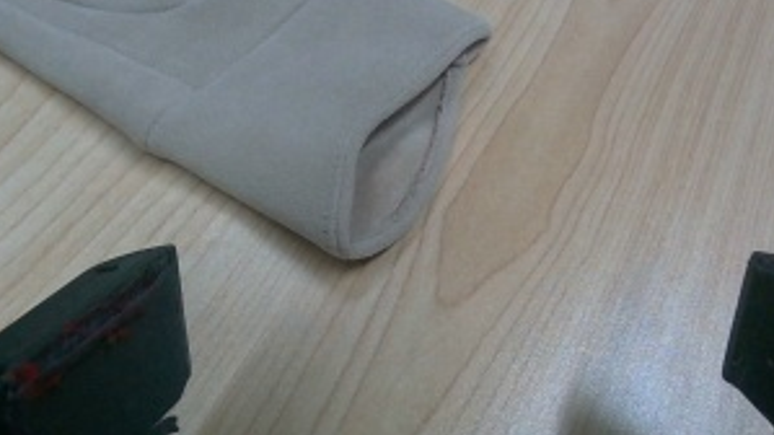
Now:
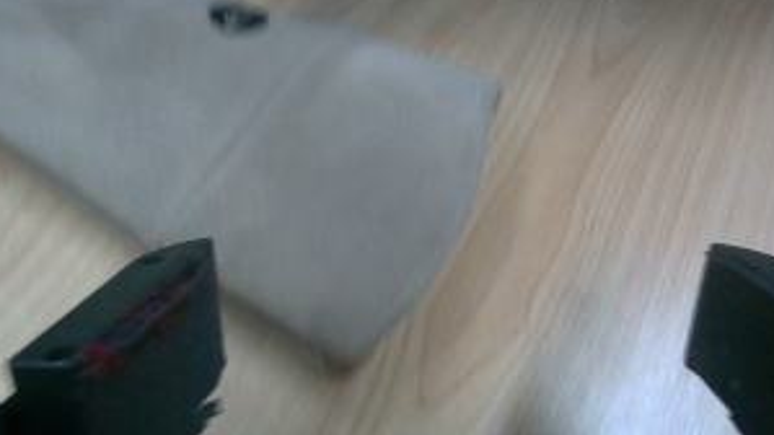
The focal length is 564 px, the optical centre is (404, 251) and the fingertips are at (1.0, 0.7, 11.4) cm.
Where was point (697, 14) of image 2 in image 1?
out of view
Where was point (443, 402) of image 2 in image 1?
[462, 301]
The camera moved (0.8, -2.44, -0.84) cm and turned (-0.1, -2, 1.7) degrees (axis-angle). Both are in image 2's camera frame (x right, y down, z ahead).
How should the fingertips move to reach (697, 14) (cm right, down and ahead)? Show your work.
In image 1: out of view, so can't triangulate
Estimated depth ≈ 20.3 cm
Right of the camera ≈ 10.7 cm
Down from the camera ≈ -8.6 cm
From the fingertips = (right, down, depth) - fingertips = (10.7, -8.6, 20.3) - (1.0, 0.7, 11.4) = (9.7, -9.3, 8.9) cm
Is that point where the fingertips would close? no
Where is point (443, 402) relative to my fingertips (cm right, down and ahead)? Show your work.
In image 1: (462, 301)
Lens distortion: small
With the camera's turn undone = (462, 301) rotated by (0.1, 2, -1.7) degrees = (483, 298)
Shift in y = 298 - 402 = -104 px
Pixels from centre = 298 - 251 = 47 px
Depth = (focal length × move down - pixels from centre × move ahead) / shift = (564 × (-2.44) - 47 × (-0.84)) / (-104) = (-1376.16 - (-39.48)) / (-104) = -1336.68 / (-104) = 12.9 cm
Right of the camera = (x - centre x) × depth / focal length = (443 - 404) × 12.9 / 564 = 0.9 cm
Down from the camera = (y - centre y) × depth / focal length = (402 - 251) × 12.9 / 564 = 3.5 cm
From the fingertips = (right, down, depth) - fingertips = (0.9, 3.5, 12.9) - (1.0, 0.7, 11.4) = (-0.1, 2.8, 1.5) cm
Is that point where the fingertips would close? no
